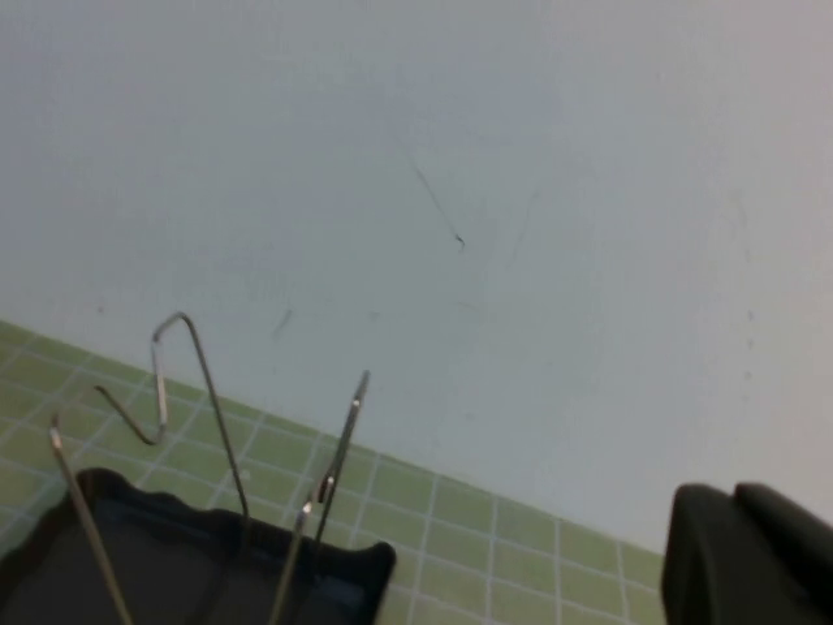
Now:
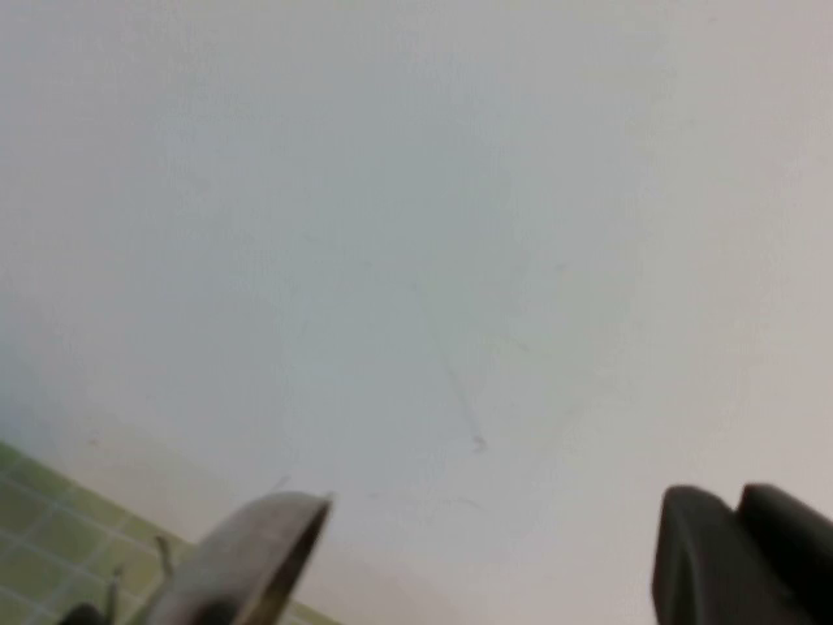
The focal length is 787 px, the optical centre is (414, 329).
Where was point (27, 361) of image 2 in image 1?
[30, 237]
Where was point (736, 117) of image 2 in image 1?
out of view
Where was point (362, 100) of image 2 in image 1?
out of view
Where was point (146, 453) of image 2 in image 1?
[155, 310]
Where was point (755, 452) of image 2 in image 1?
[711, 196]
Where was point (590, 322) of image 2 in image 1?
[547, 95]
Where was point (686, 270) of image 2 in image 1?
[627, 25]
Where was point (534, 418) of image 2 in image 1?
[508, 204]
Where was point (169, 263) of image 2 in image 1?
[151, 111]
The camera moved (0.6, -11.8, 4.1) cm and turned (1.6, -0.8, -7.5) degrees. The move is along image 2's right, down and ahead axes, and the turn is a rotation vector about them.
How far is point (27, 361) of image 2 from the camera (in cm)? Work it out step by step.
In image 1: (30, 237)
Lens distortion: small
Without the rotation = (30, 237) rotated by (-1.6, 0.8, 7.5) degrees = (59, 212)
Shift in y = 212 - 361 = -149 px
Pixels from centre = 212 - 329 = -117 px
Depth = (focal length × move down - pixels from centre × move ahead) / shift = (787 × (-11.8) - (-117) × 4.1) / (-149) = (-9286.6 - (-479.7)) / (-149) = -8806.9 / (-149) = 59.1 cm
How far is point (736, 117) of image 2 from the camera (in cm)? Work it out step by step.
In image 1: out of view, so can't triangulate
Estimated depth ≈ 40.3 cm
